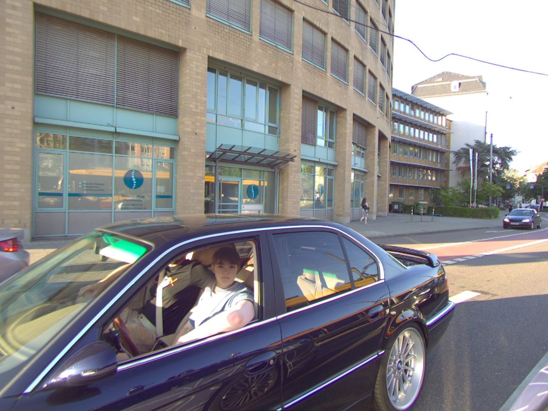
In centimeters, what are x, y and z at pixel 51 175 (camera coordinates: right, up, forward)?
(-718, 94, 1105)

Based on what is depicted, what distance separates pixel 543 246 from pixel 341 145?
11345mm

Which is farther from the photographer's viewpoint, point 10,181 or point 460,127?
point 460,127

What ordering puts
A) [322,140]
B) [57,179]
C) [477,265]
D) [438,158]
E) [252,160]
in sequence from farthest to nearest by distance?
1. [438,158]
2. [322,140]
3. [252,160]
4. [57,179]
5. [477,265]

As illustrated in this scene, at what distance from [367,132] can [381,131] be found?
4.38 metres

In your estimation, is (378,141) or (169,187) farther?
(378,141)

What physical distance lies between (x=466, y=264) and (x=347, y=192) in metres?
12.6

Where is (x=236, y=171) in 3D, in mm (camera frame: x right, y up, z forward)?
(-1746, 1524, 15765)

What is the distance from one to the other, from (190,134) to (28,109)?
4.99 m

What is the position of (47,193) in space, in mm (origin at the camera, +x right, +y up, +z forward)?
(-7239, 372, 10982)

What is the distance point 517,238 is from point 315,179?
10.0 m

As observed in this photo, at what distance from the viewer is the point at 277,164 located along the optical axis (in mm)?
16104

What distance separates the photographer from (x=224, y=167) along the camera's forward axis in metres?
16.6

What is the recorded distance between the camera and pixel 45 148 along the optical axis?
10.9 m

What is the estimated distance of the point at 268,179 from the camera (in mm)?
17046

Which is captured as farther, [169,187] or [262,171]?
[262,171]

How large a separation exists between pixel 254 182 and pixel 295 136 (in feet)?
10.1

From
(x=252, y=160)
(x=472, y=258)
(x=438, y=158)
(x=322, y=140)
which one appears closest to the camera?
(x=472, y=258)

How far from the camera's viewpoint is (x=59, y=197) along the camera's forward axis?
11.2 m

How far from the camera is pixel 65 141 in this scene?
42.9ft

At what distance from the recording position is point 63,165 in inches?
440

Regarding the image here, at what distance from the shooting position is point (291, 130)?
16.5 metres

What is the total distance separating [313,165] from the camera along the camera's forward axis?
63.6 feet
